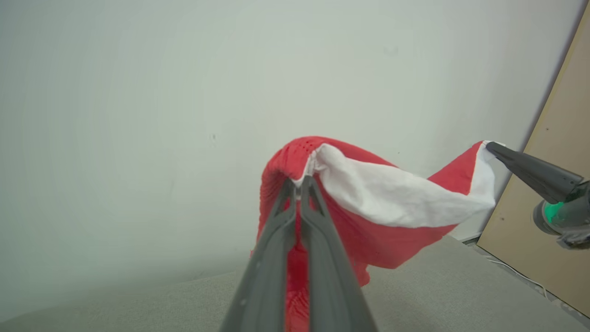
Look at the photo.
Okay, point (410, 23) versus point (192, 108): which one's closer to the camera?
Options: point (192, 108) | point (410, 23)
point (192, 108)
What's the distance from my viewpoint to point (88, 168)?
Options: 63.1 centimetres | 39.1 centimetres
39.1 centimetres
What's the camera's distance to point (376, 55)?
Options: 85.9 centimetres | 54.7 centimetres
54.7 centimetres
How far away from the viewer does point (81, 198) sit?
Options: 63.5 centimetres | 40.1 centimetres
40.1 centimetres
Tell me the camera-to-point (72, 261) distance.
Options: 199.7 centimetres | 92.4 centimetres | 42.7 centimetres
42.7 centimetres
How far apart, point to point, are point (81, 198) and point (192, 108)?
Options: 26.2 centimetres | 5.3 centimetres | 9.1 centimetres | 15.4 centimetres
26.2 centimetres
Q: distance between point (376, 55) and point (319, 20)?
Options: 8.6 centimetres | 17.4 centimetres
17.4 centimetres
